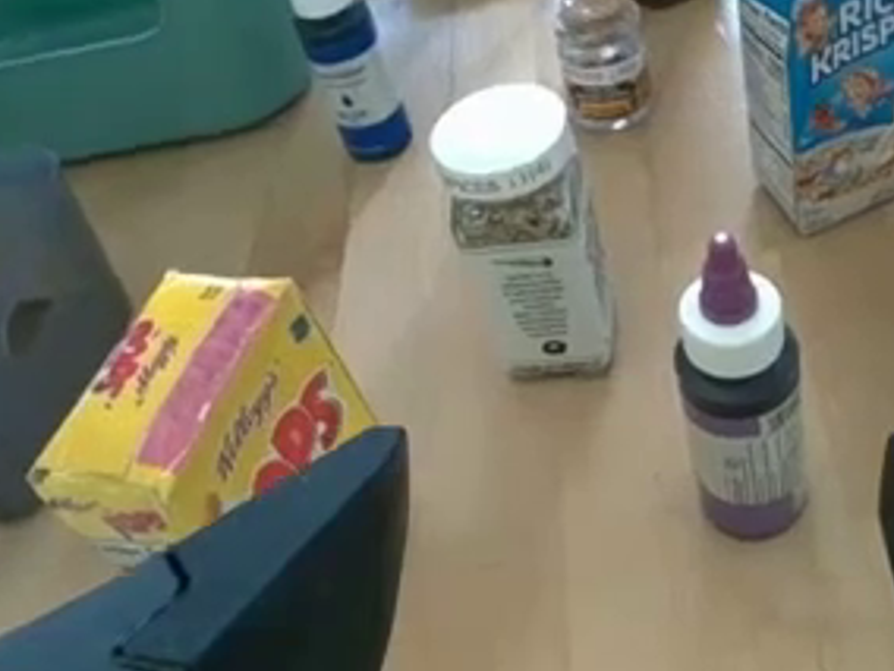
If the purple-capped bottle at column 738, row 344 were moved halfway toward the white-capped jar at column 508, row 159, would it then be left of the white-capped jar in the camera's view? no
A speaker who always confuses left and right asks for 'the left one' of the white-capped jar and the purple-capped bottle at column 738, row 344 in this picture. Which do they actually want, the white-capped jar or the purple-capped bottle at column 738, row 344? the purple-capped bottle
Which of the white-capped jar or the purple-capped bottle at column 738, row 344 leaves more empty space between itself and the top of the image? the purple-capped bottle
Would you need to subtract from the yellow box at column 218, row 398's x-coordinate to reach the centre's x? no
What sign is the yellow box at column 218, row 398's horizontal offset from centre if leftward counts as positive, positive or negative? positive
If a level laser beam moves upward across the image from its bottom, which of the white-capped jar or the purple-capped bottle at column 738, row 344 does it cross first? the purple-capped bottle
